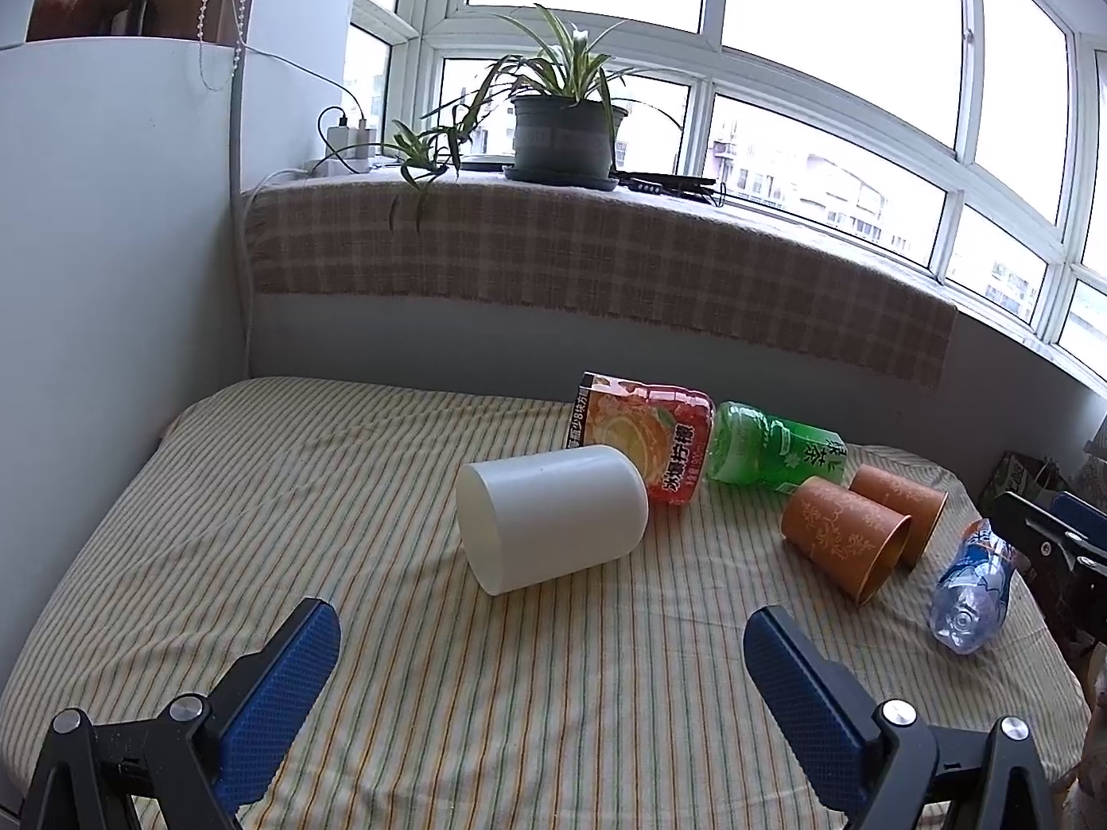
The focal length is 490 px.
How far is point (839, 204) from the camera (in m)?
1.055
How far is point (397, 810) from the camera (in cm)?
16.8
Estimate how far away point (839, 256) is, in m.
0.457
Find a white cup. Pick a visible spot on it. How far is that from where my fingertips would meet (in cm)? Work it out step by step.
Where the fingertips would meet: pixel (536, 597), depth ≈ 13.1 cm
White cup: pixel (552, 517), depth ≈ 24.9 cm
Ahead = object depth - fingertip depth = 24.9 - 13.1 = 11.8 cm
Right of the fingertips ≈ 0.8 cm
Down from the fingertips ≈ -1.1 cm
Distance = √(ahead² + right² + down²) = √(11.8² + 0.8² + (-1.1)²) = 11.9 cm
